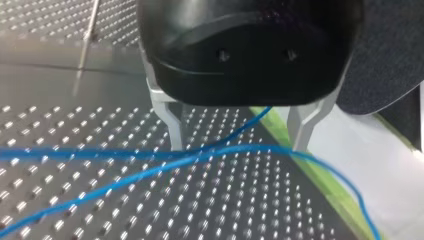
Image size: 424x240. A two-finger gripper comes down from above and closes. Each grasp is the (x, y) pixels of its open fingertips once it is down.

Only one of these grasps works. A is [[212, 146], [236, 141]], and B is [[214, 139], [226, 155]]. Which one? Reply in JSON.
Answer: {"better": "B", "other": "finger_hits_object"}

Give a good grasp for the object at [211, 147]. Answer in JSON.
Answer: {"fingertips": [[213, 138], [231, 155]]}

